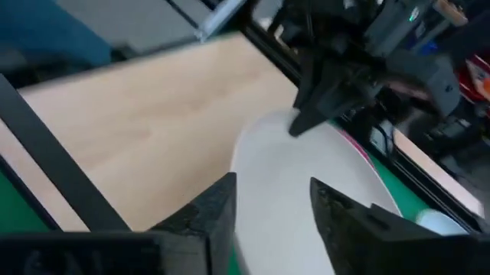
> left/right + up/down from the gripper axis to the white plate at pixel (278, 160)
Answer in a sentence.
Move the gripper 19 mm right and 45 mm down.
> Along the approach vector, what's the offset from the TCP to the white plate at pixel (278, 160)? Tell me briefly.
About 117 mm along the axis.
